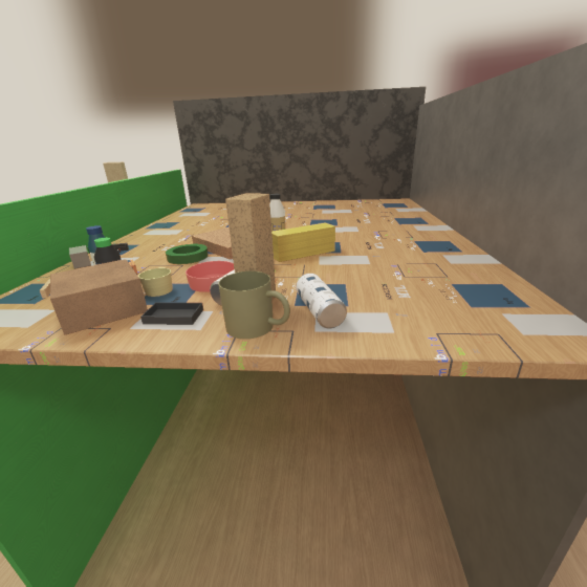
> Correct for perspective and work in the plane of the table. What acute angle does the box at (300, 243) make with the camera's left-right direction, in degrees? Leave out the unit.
27
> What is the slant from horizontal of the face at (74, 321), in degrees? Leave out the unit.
90
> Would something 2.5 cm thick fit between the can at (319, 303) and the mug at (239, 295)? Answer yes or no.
Yes
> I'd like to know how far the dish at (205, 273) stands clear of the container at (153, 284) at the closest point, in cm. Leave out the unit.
3.0
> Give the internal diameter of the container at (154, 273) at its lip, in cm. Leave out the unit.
6.3
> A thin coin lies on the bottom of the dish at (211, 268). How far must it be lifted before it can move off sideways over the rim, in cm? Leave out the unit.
3.2
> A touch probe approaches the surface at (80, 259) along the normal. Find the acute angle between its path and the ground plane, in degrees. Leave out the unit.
0
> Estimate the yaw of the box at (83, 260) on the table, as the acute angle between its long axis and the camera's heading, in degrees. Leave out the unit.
32
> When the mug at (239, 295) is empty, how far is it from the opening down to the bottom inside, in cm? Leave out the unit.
7.9
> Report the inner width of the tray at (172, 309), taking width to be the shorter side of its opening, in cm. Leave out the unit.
5.4
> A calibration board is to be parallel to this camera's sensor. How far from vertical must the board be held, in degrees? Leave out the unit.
25
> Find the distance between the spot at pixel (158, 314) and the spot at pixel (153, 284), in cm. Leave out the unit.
9.8
